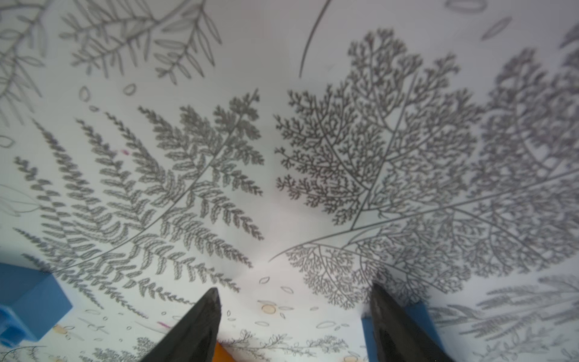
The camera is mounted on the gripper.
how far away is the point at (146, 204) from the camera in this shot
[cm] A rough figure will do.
8 centimetres
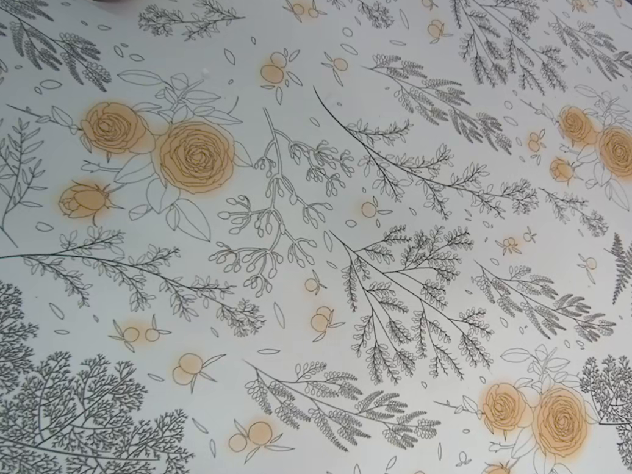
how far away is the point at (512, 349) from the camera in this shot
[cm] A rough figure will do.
23 centimetres
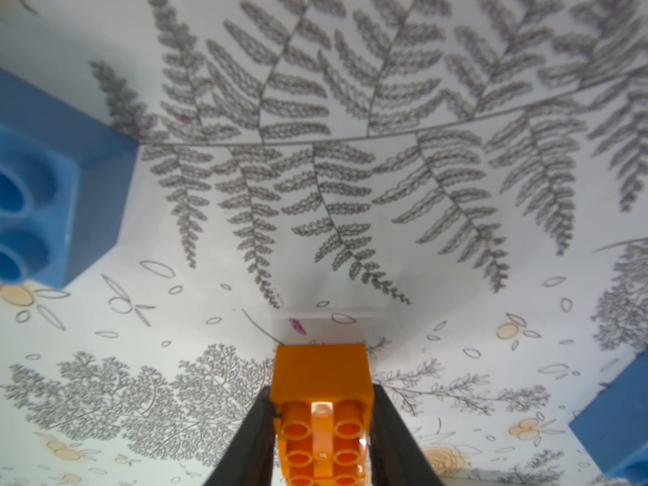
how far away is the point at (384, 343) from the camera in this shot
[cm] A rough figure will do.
10 centimetres
